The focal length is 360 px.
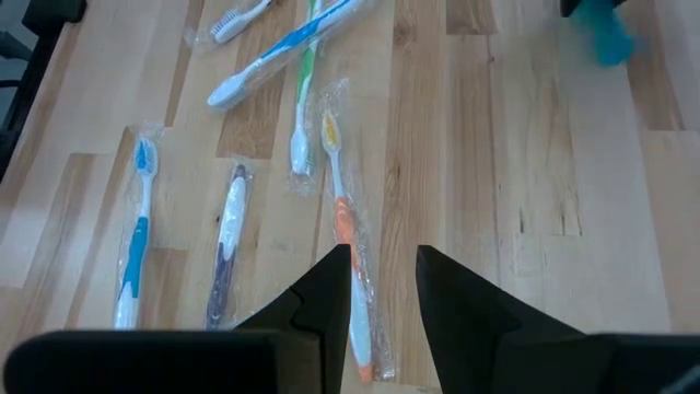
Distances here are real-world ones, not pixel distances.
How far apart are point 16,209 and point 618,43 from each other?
49.2cm

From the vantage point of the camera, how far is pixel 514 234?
236 mm

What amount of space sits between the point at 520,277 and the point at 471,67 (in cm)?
16.3

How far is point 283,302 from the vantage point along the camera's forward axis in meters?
0.068

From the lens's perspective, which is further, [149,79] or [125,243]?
[149,79]

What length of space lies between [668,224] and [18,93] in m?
0.532

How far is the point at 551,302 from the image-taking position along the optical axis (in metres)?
0.221

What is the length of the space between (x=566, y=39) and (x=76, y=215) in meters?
0.410

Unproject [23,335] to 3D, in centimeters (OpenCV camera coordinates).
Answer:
(-23.4, 9.8, 25.3)

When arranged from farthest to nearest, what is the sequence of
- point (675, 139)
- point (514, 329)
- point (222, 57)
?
point (222, 57), point (675, 139), point (514, 329)

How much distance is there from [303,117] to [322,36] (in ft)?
0.250

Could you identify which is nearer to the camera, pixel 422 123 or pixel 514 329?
pixel 514 329

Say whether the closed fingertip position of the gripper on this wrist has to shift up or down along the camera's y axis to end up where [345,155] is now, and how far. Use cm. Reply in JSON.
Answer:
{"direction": "up", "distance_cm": 5.1}

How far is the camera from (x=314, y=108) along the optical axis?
0.928 feet

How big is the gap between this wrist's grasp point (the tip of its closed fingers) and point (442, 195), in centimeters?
15.2

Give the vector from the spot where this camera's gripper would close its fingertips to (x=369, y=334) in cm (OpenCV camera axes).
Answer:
(0.2, 6.8, 11.6)

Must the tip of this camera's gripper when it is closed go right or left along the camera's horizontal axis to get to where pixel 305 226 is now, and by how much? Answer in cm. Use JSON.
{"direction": "left", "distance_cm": 4.2}

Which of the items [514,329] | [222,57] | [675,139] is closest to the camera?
[514,329]

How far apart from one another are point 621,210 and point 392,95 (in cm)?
17.7

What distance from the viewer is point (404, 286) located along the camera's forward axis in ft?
0.768

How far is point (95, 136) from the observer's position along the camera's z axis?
0.299 m

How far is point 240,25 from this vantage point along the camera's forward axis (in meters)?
0.311

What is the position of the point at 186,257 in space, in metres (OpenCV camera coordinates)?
(-0.119, 0.043, 0.257)

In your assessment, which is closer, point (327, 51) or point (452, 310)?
point (452, 310)

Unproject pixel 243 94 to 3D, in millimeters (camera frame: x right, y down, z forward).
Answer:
(-85, -83, 283)

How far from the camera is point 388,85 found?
282mm

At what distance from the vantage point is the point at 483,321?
0.206 ft
